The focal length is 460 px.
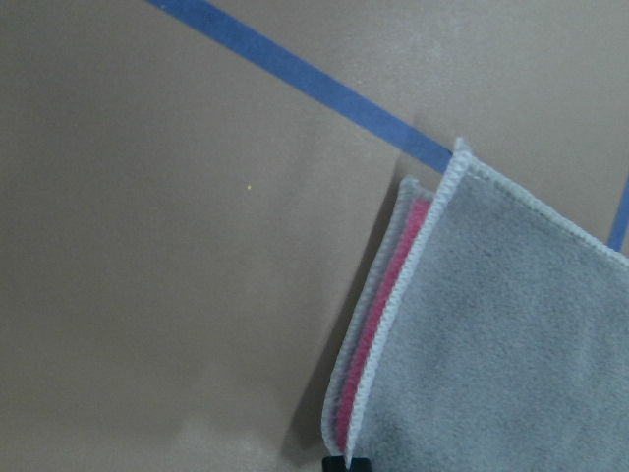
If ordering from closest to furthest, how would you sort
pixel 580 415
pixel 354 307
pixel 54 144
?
1. pixel 54 144
2. pixel 354 307
3. pixel 580 415

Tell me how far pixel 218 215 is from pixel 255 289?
2.8 centimetres

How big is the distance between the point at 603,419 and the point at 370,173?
0.535 ft

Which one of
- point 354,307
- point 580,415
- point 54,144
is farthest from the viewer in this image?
point 580,415

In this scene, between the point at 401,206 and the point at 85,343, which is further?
the point at 401,206

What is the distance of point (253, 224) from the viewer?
0.157 metres

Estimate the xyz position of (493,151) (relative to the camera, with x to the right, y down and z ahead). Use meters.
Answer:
(0.075, -0.036, 0.190)

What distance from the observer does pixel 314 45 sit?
0.527 ft

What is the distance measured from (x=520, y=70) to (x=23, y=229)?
19.5 centimetres

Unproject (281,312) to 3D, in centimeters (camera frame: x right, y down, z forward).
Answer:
(-1.2, 2.6, 16.1)

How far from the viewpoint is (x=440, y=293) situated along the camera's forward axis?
0.590 feet

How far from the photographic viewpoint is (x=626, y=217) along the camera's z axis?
0.722 feet

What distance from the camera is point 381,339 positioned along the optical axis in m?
0.170

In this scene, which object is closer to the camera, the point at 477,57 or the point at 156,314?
the point at 156,314

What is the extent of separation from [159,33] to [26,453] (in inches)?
5.31

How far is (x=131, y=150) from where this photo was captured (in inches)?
5.60

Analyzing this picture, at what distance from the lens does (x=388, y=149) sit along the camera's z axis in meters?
0.173

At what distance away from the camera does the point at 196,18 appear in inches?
5.78

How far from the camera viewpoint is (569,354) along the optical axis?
0.662ft

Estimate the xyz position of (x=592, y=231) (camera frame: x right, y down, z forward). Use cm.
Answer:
(12.9, -0.3, 21.2)

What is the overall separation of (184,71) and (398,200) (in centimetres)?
8.8

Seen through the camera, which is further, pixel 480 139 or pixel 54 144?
pixel 480 139

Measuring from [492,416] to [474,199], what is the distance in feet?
0.301
